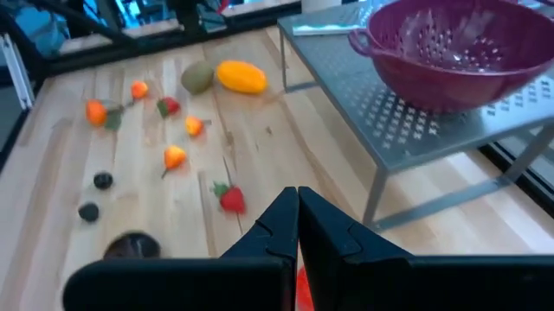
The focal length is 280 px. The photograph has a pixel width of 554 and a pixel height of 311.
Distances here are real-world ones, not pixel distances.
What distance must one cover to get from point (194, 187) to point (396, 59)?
1.028ft

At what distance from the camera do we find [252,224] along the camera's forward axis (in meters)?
0.365

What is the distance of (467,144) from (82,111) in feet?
2.109

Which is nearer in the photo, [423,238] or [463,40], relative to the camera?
[463,40]

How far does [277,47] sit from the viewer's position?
65.3cm

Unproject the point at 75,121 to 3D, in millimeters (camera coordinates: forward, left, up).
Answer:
(540, 384, 63)

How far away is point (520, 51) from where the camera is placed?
0.259 m

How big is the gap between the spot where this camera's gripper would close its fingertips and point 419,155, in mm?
177

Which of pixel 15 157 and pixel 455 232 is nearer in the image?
pixel 455 232

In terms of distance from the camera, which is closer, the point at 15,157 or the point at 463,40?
the point at 463,40

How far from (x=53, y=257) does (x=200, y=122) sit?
27.5 centimetres

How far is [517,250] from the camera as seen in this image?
1.026 ft

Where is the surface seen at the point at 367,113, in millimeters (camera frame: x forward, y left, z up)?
(283, -93, 41)

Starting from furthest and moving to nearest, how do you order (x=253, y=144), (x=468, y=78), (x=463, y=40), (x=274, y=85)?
(x=274, y=85) > (x=253, y=144) > (x=463, y=40) > (x=468, y=78)

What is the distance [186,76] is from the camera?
540mm

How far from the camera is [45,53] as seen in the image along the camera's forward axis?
670 millimetres

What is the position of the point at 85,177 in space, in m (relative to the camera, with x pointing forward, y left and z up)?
(0.443, 0.300, -0.037)

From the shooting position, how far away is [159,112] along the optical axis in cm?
53.4

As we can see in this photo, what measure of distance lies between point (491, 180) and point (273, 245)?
426mm

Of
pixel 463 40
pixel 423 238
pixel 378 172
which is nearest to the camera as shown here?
pixel 378 172

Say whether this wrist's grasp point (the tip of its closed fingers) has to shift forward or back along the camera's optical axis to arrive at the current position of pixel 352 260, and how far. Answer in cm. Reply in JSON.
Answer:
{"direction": "back", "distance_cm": 5.3}

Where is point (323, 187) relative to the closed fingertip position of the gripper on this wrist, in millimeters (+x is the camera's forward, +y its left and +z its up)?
(282, -57, -28)

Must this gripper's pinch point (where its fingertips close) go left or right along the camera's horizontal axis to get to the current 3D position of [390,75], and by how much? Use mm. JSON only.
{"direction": "right", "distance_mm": 86}

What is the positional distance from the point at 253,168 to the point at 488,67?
12.03 inches

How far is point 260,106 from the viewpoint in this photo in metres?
0.518

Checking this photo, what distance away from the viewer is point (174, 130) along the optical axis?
0.497 metres

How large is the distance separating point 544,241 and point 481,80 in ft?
0.819
